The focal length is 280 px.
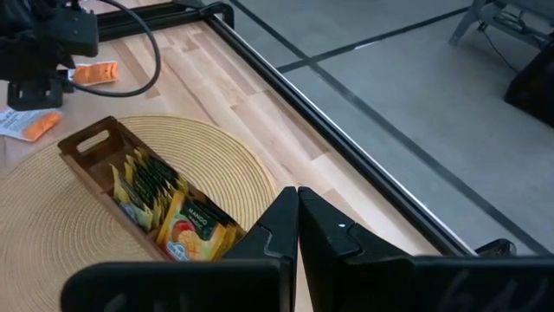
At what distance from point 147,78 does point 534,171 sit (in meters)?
2.163

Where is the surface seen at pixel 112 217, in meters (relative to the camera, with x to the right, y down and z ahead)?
(-0.196, 0.077, 0.338)

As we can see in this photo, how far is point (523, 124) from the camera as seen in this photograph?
1946 mm

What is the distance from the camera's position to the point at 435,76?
2192mm

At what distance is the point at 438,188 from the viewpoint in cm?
151.6

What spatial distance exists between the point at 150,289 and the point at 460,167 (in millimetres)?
1942

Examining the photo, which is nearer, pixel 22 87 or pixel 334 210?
pixel 334 210

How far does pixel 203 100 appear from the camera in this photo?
48.7 centimetres

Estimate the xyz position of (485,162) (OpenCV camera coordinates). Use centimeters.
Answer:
(126.7, 5.7, 168.2)

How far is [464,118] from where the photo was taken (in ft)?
6.306

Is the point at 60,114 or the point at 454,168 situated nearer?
the point at 60,114

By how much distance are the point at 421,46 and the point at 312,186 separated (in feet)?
8.523

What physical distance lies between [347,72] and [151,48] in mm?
1758

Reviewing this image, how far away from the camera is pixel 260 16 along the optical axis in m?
2.466

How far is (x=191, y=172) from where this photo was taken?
39.4cm

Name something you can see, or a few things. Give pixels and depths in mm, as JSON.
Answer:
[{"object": "tray", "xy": [87, 143], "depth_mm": 351}]

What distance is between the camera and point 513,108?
6.713 ft

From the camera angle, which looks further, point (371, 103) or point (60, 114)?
point (371, 103)
